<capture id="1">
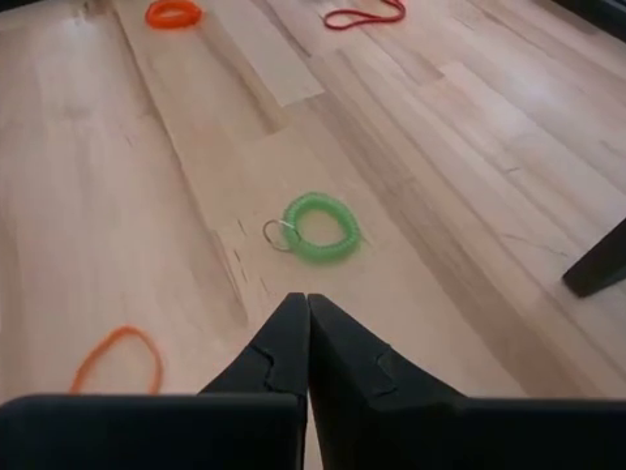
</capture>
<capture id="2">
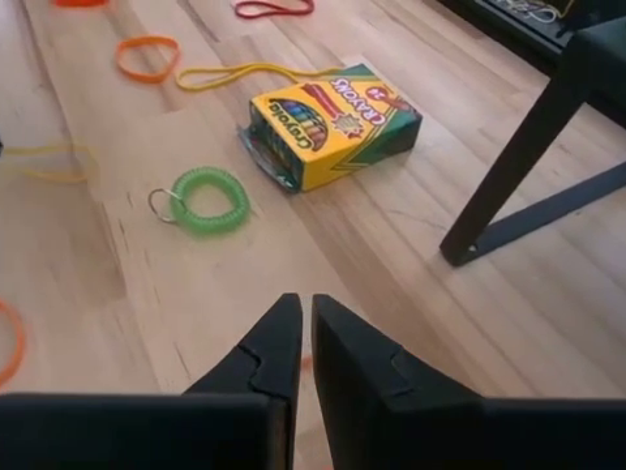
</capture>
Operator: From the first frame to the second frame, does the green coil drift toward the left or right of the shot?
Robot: left
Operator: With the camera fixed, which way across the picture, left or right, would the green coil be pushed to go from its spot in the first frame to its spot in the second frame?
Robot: left
